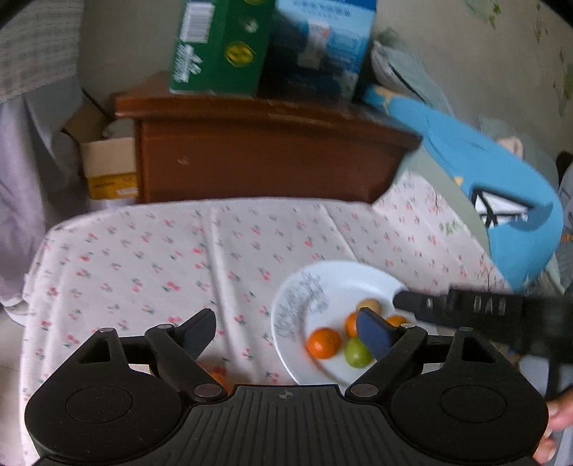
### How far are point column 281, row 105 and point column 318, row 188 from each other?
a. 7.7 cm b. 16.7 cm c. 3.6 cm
b.

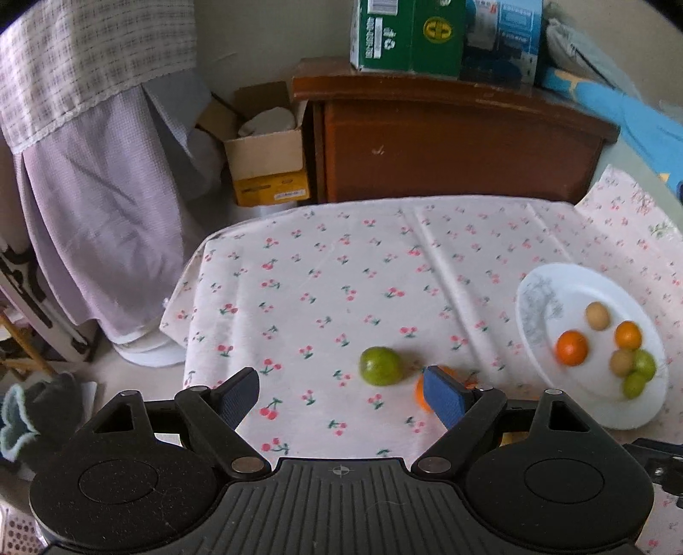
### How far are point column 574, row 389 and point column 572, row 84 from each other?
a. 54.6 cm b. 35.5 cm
a.

